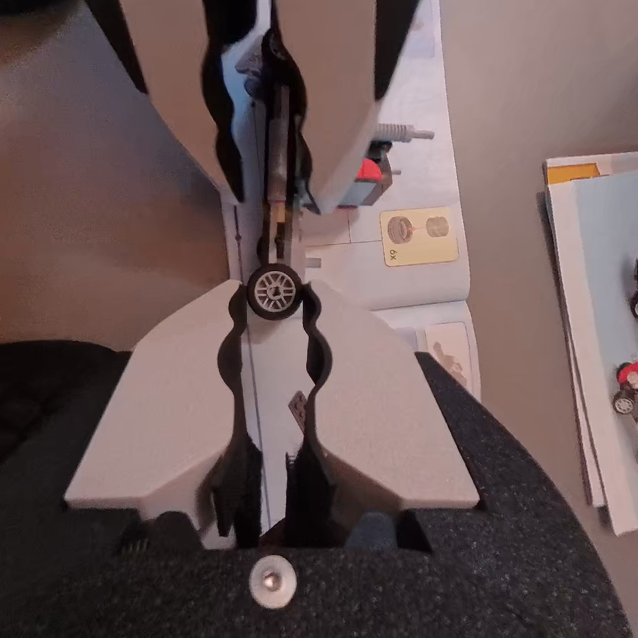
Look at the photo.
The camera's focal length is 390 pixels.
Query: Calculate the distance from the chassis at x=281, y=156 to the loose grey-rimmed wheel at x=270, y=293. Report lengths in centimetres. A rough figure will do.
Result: 6cm.
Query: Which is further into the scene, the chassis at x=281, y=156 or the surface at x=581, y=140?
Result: The surface at x=581, y=140.
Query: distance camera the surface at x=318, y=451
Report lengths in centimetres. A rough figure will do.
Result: 7cm.
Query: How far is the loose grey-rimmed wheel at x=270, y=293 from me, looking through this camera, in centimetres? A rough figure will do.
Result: 14cm.
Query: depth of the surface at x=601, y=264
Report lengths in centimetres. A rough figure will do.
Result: 24cm.
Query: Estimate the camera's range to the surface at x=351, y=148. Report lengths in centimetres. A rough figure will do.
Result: 13cm.
